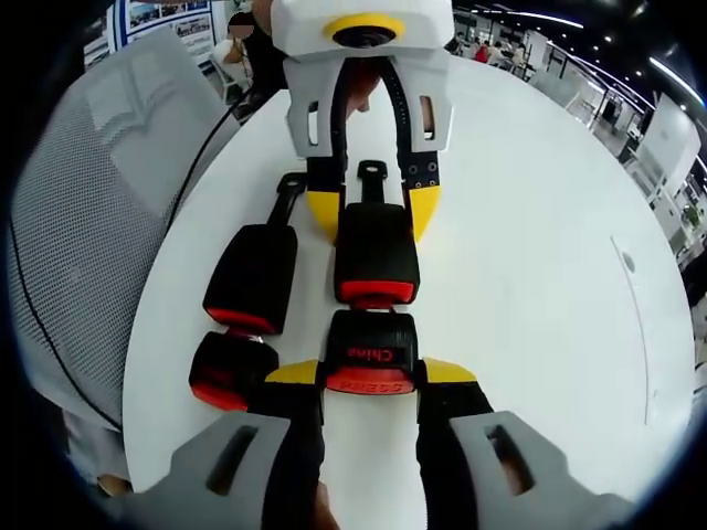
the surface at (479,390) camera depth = 7.3 cm
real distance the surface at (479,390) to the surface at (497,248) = 15.0 cm
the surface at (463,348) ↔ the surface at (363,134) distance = 27.4 cm
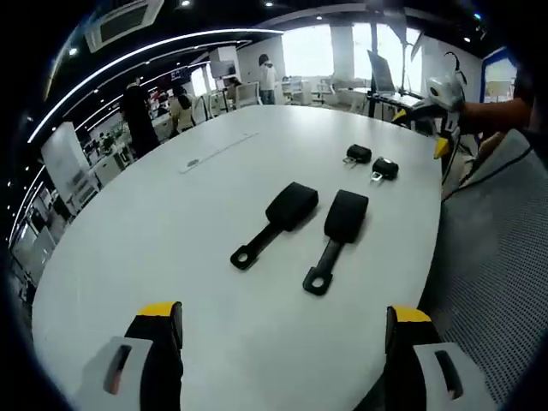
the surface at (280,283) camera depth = 19.0 cm
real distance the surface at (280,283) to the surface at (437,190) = 34.8 cm
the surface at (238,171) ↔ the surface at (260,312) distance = 26.7 cm
